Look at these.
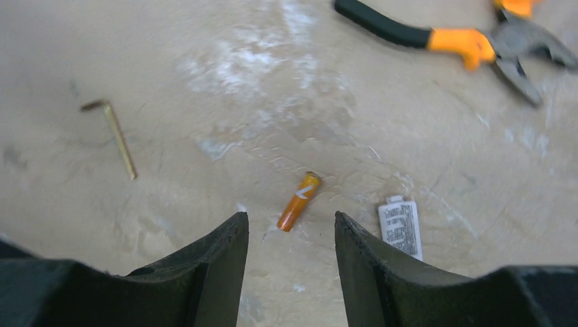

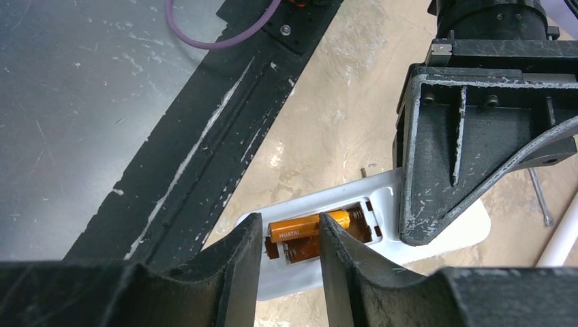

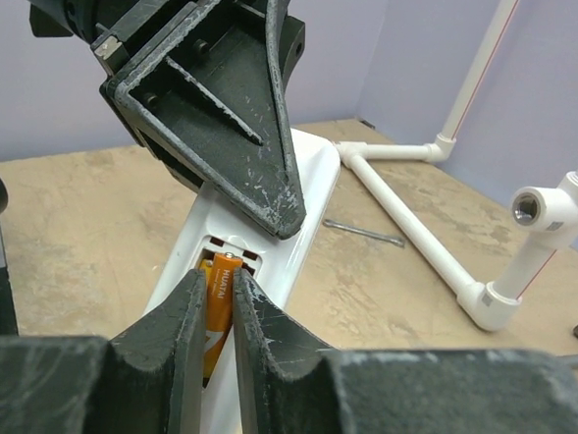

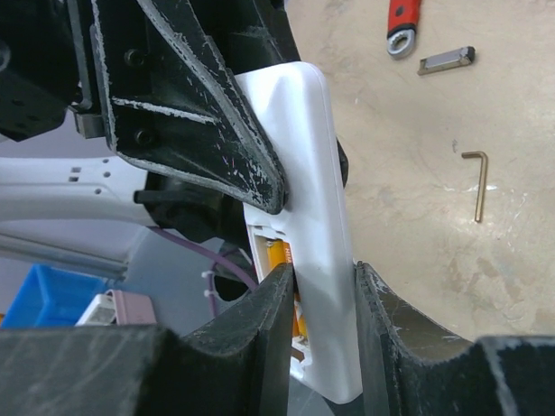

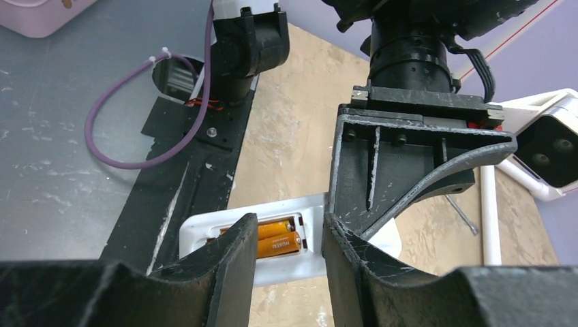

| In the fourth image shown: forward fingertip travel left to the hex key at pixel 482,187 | 0.14 m |
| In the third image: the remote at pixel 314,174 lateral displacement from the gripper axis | right by 0.04 m |
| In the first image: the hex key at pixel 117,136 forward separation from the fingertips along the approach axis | 0.08 m |
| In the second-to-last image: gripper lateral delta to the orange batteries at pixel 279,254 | left by 0.02 m |
